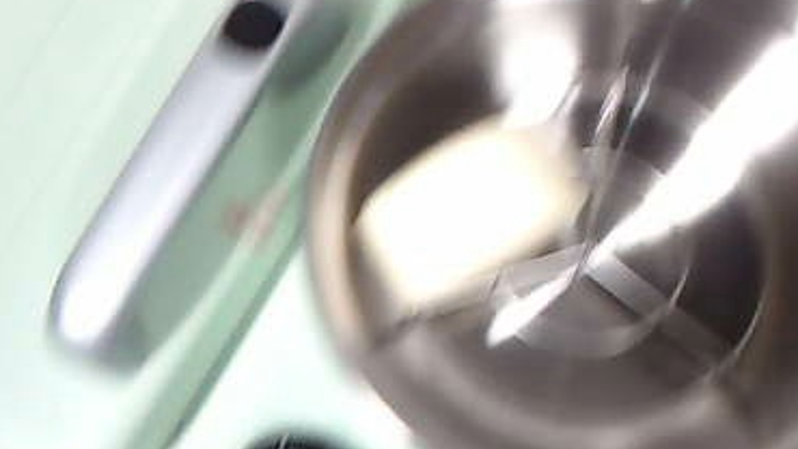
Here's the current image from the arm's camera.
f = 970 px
To get the steamer more centred, should the arm rotate the camera a bit right?
A. no B. yes
B
Ranking the objects by how close they appear to the image's bottom edge, closest first, does the steamer rank above the smooth loaf-like bun?
A. no B. yes
B
A scan reads the image's pixels row by row starting from the bottom. Which does it reach first, the steamer or the smooth loaf-like bun?
A. the steamer B. the smooth loaf-like bun
A
Which direction should the steamer be nudged, left or right, to bring it sideways toward the smooth loaf-like bun in the picture?
A. right B. left
B
